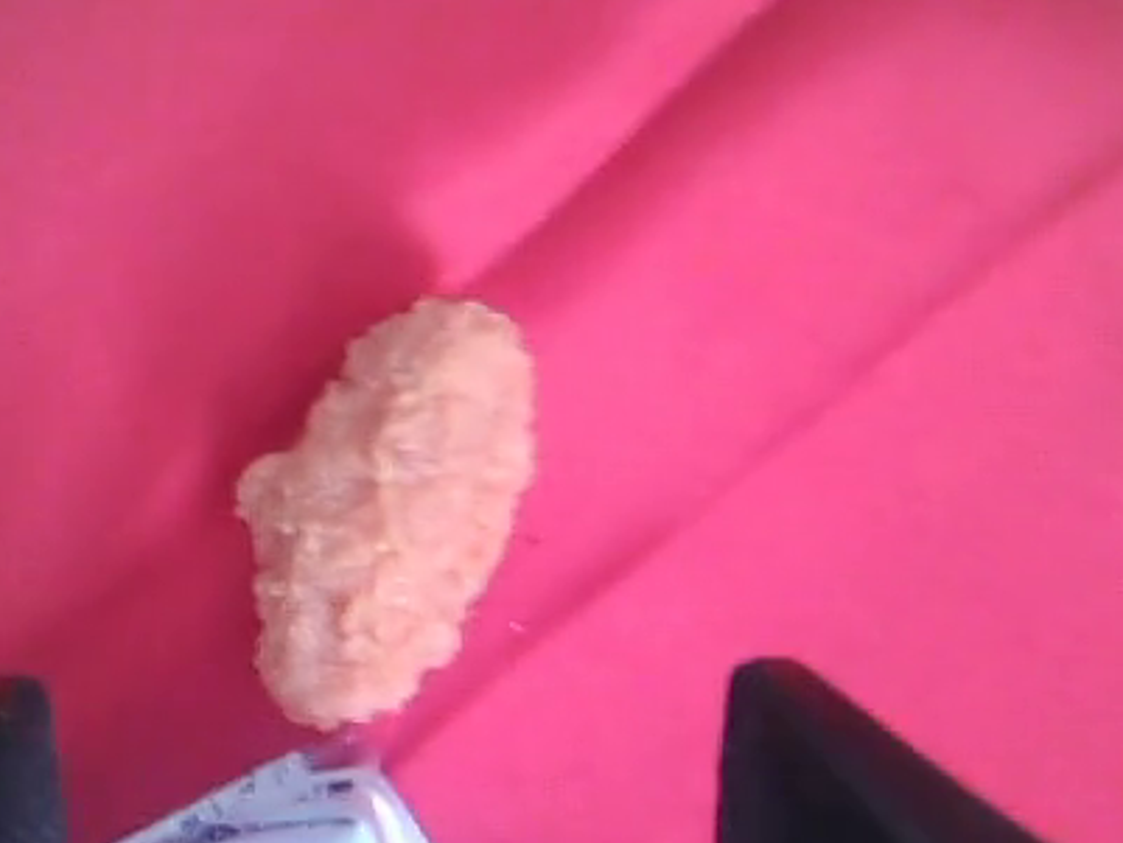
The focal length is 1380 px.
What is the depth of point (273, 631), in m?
0.222
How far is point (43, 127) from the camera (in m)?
0.246
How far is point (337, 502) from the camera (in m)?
0.216
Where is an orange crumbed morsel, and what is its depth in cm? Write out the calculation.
Position in the image: (393, 513)
Endpoints: (279, 706), (475, 303)
Span in the image = sqrt((475 - 279)^2 + (706 - 303)^2) = 448 px
Actual span ≈ 7.2 cm
Depth = focal length * actual span / span in the image = 1380 * 7.2 / 448 = 22.2 cm
